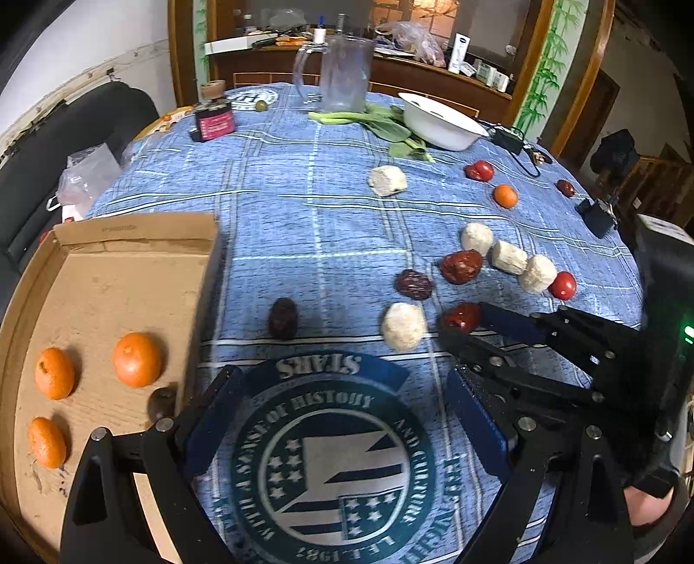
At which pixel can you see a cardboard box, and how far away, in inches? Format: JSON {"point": [130, 269], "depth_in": 6.6}
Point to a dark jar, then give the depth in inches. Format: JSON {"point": [214, 119], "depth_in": 10.8}
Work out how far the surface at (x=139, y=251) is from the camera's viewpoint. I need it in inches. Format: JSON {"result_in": 7.0}
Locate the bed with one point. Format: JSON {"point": null}
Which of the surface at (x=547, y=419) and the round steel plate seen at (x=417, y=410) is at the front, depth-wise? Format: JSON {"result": null}
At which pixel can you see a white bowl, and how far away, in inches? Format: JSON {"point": [443, 119], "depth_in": 11.2}
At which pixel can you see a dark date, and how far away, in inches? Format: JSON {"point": [162, 401], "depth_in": 4.2}
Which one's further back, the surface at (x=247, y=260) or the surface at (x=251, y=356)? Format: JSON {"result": "surface at (x=247, y=260)"}
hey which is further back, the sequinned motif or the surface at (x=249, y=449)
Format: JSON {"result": null}
